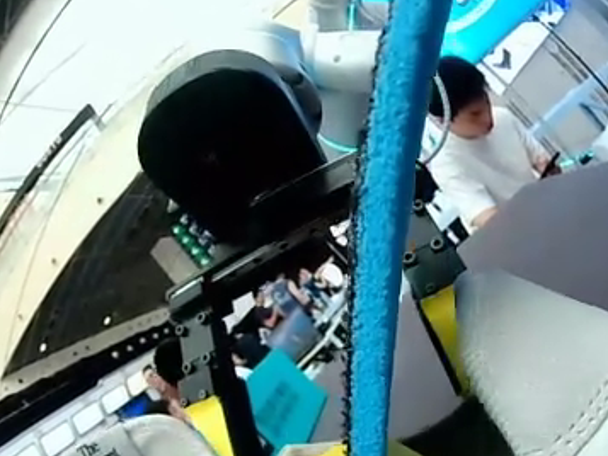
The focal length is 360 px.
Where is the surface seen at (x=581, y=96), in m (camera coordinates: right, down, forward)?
(1.726, -1.000, 1.752)

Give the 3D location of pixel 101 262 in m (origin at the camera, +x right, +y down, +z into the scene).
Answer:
(-3.888, 0.448, 6.085)

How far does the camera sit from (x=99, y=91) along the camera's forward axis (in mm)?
4591

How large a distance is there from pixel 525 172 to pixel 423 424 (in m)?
1.130

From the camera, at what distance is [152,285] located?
7.185m

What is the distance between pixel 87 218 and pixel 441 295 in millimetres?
6212

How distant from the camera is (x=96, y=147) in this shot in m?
4.646

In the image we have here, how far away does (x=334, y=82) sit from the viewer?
29.8cm

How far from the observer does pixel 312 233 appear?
0.163 meters

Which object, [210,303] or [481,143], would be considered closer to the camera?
[210,303]

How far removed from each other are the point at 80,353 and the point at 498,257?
7.711 metres

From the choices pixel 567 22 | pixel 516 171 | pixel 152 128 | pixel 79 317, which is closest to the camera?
pixel 152 128

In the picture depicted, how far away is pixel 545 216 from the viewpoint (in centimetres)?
45.7

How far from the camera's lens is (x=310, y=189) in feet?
0.527

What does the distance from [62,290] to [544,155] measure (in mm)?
6997

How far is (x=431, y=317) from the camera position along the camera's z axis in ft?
0.367

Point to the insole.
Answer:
[385,227]

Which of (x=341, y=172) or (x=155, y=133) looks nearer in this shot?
(x=155, y=133)
